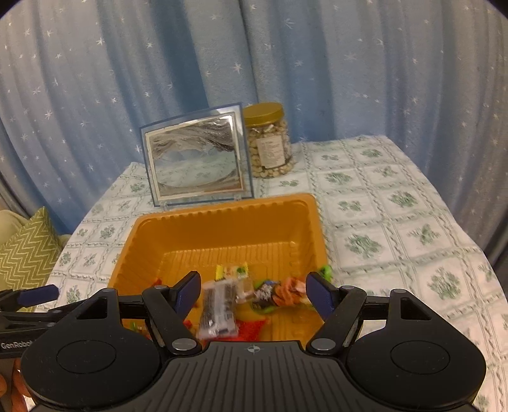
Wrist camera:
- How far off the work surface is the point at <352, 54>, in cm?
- Relative to the work surface, the height of the point at <352, 54> is 21.8 cm.
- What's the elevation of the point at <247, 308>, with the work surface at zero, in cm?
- Relative to the work surface, the height of the point at <247, 308> is 0.0 cm.
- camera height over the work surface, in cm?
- The lens's height over the work surface is 25.8 cm.
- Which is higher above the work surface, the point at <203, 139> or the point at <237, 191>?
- Of the point at <203, 139> and the point at <237, 191>, the point at <203, 139> is higher.
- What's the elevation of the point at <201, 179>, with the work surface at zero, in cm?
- Measured up from the work surface, the point at <201, 179> is at 4.8 cm.
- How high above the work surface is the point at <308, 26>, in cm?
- Relative to the work surface, the height of the point at <308, 26> is 29.8 cm.
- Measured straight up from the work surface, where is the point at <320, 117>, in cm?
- Measured up from the work surface, the point at <320, 117> is at 3.7 cm.
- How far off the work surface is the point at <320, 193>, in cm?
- Measured up from the work surface, the point at <320, 193> is at 0.0 cm.
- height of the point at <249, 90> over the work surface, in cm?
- The point at <249, 90> is 15.1 cm above the work surface.
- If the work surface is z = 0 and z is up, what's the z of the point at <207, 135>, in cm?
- Measured up from the work surface, the point at <207, 135> is at 12.1 cm.
